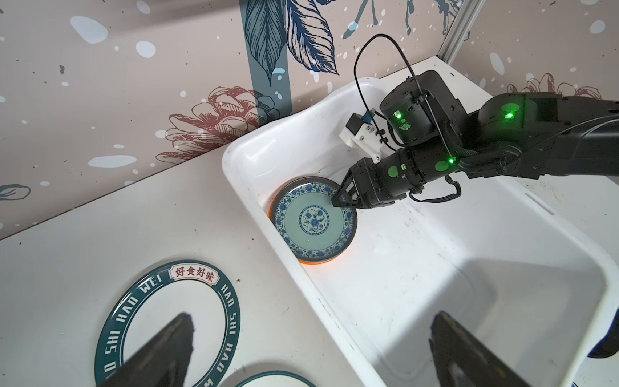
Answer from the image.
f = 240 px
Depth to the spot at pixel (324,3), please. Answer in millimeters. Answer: 456
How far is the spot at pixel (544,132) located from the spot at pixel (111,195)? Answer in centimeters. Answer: 62.7
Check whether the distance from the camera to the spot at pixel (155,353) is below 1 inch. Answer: no
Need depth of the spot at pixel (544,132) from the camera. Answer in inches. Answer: 8.8
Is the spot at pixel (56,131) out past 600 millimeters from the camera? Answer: no
